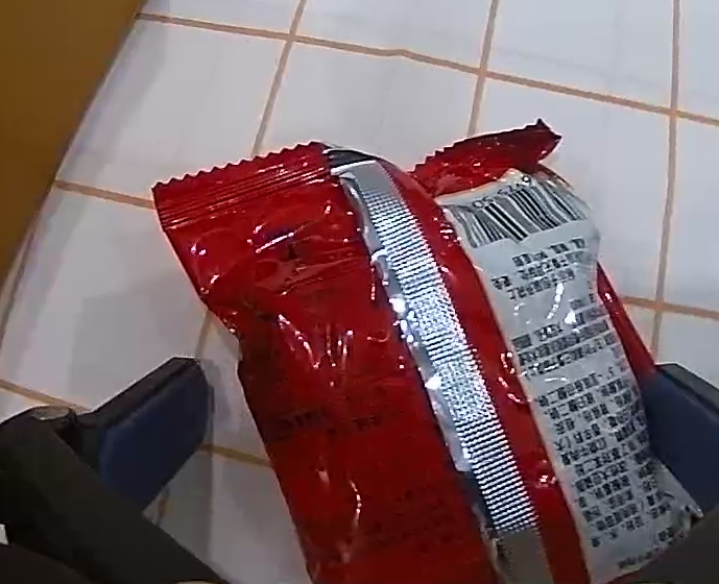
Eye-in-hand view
Operator: Is the surface at <715, 427> in front of the surface at <600, 343>, as seen from the camera? Reply YES or NO.
Robot: YES.
Operator: Is the surface at <92, 126> in front of the surface at <575, 410>, as seen from the camera? Reply YES or NO.
Robot: NO.
Operator: Is the surface at <129, 305> more distant from the camera than 10 inches? Reply YES or NO.
Robot: NO.
Operator: Estimate the true distance between the surface at <619, 33> and the surface at <715, 427>. A rough figure will do. Tell me briefly.
Robot: Straight line: 4 inches.
Operator: Estimate the distance that separates the surface at <92, 126> and the surface at <696, 232>. A rough figure will do. Tell me briefly.
Robot: About 6 inches, straight-line.
